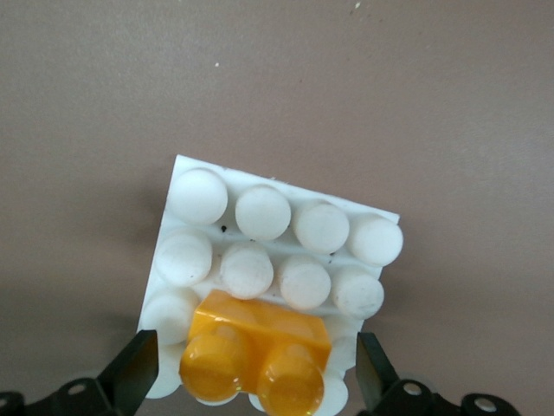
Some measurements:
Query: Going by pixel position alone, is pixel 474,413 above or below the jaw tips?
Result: Below.
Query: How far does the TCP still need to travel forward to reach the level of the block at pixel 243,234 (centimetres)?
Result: Roughly 2 centimetres.
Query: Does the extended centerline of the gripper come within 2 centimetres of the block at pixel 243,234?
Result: Nope.
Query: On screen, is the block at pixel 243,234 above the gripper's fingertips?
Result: Yep.
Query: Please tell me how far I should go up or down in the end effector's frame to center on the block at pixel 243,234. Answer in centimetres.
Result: Up by 5 centimetres.
